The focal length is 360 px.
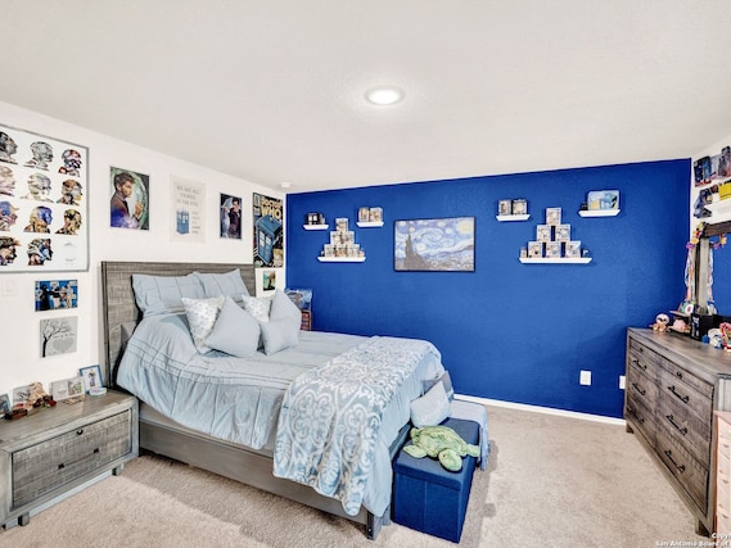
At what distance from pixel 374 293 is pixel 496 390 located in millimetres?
1686

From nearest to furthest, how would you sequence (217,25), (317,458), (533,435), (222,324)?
(217,25)
(317,458)
(222,324)
(533,435)

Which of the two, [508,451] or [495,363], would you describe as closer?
[508,451]

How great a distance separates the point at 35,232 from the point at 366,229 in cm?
302

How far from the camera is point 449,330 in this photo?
4015 millimetres

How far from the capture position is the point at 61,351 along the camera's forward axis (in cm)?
244

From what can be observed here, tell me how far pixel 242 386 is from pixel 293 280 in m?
2.71

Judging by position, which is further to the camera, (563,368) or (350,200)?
(350,200)

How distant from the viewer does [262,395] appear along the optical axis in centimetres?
213

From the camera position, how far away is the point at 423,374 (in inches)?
109

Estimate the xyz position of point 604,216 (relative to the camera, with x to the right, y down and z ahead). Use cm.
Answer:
(220, -53, 343)

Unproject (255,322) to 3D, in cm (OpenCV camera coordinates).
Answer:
(-86, 38, 281)

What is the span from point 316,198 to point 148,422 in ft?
10.1

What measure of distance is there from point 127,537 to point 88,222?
2061 mm

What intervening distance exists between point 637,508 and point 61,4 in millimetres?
3761

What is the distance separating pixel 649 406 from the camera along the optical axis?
9.24 ft

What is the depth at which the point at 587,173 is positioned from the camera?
3.48 metres

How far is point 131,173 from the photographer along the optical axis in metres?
2.89

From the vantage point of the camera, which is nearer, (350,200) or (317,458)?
(317,458)

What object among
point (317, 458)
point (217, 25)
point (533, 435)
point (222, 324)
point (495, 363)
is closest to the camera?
point (217, 25)

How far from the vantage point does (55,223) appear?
7.89 feet

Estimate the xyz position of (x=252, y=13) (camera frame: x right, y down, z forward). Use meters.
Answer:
(-0.43, -0.98, 1.36)

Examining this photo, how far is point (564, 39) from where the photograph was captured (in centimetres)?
152
